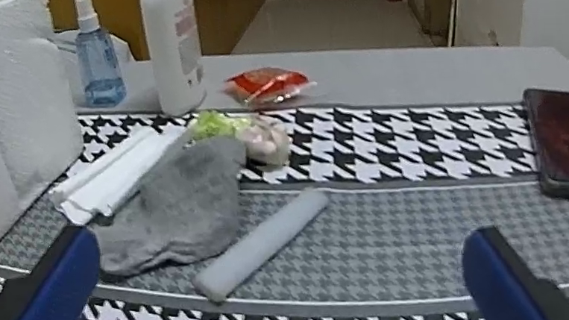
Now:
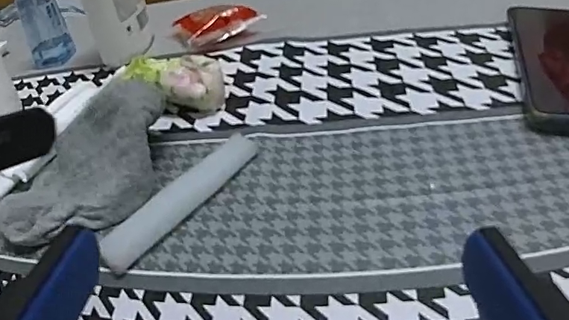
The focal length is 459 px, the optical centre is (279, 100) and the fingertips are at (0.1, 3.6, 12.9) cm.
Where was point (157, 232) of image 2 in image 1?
[249, 267]
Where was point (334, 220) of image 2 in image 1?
[397, 261]
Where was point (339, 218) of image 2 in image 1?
[401, 259]
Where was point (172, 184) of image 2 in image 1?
[258, 228]
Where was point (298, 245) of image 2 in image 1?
[371, 280]
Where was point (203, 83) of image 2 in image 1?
[274, 142]
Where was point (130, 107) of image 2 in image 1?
[224, 159]
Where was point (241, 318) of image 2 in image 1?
out of view
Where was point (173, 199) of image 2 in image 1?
[263, 240]
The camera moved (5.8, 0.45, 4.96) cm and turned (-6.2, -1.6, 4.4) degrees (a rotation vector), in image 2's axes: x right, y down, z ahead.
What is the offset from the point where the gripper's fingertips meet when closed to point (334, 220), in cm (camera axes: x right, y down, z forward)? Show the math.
Match in image 1: (397, 261)
Lens distortion: too large to triangulate
Estimated depth ≈ 21.4 cm
Right of the camera ≈ 2.6 cm
Down from the camera ≈ 5.8 cm
Offset = (right, down, depth) − fingertips = (2.6, 5.8, 21.4) − (0.1, 3.6, 12.9) = (2.5, 2.2, 8.5) cm
Between the fingers? no
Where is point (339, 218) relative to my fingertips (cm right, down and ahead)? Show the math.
Match in image 1: (401, 259)
Lens distortion: too large to triangulate
Estimated depth ≈ 21.5 cm
Right of the camera ≈ 2.9 cm
Down from the camera ≈ 5.7 cm
Offset = (right, down, depth) − fingertips = (2.9, 5.7, 21.5) − (0.1, 3.6, 12.9) = (2.8, 2.1, 8.6) cm
Between the fingers? no
